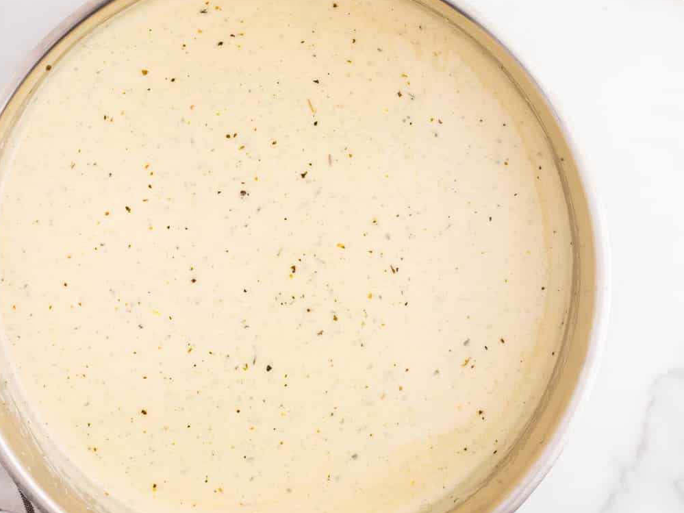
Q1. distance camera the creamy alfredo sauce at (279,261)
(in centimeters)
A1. Its depth is about 70.6 cm.

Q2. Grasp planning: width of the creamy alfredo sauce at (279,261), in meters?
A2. Around 0.269 m across.

